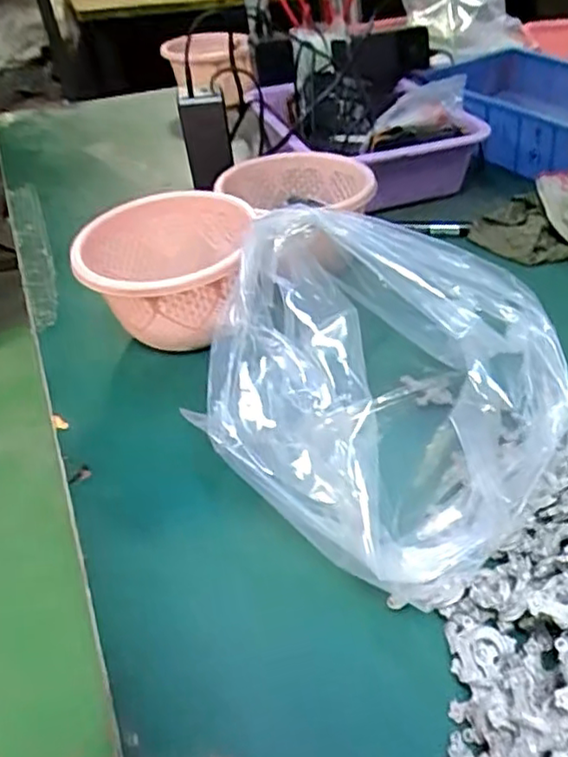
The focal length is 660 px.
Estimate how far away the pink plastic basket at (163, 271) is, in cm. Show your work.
Opposite edges: (70, 264), (239, 264)
Actual span ≈ 14.3 cm
Apparent span = 239 − 70 = 169 px
Distance = focal length × actual span ÷ apparent span = 660 × 14.3 ÷ 169 = 55.8 cm
